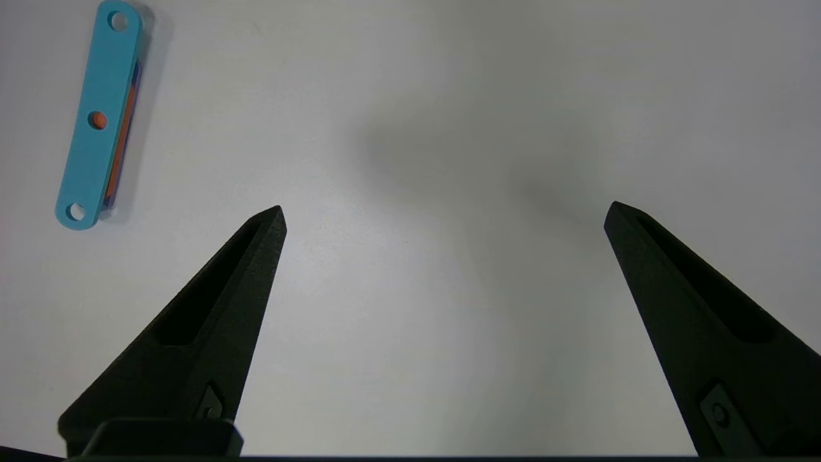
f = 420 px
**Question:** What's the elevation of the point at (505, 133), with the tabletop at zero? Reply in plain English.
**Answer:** It's 0.0 inches up.

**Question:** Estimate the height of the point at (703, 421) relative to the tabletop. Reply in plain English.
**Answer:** It's 6.8 inches up.

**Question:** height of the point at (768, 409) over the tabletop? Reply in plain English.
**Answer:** It's 7.3 inches up.

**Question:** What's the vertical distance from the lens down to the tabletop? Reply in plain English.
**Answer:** It's 9.6 inches up.

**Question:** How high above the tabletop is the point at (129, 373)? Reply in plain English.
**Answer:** Its height is 7.0 inches.

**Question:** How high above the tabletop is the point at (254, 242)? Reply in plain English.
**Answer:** Its height is 5.5 inches.

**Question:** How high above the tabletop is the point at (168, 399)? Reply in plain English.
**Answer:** It's 7.1 inches up.

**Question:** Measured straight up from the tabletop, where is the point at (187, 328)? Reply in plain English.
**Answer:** Its height is 6.5 inches.

